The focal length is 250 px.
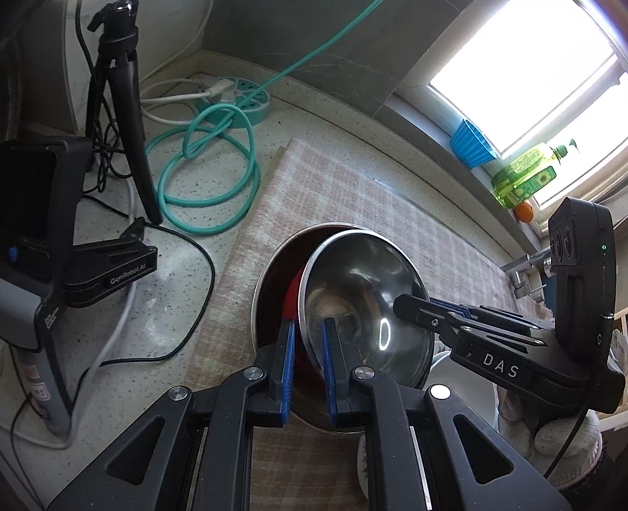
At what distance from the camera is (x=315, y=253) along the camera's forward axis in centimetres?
13.6

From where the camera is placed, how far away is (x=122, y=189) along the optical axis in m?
0.204

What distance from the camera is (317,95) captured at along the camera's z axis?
1.209ft

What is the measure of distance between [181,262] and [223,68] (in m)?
0.370

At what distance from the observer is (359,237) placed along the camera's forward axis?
16.1 cm

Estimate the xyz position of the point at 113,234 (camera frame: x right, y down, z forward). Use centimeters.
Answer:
(-19.9, -2.2, 18.6)

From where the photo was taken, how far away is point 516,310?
16.54 inches

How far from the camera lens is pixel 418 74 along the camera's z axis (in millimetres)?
383

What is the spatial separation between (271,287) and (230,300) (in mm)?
68

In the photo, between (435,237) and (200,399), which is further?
(435,237)

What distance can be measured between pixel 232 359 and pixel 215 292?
54 millimetres

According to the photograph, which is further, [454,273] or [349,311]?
[454,273]

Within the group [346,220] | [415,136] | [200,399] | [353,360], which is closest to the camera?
[200,399]

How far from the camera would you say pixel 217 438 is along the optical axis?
4.7 centimetres

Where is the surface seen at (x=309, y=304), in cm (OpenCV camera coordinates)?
(-0.3, 3.3, 16.4)

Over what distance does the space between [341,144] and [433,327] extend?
347 mm

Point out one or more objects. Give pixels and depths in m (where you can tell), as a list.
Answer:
- round teal power strip (237, 95): 0.298 m
- teal cable (205, 171)
- speckled counter (173, 316): 0.188 m

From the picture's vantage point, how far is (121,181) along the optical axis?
0.206 m
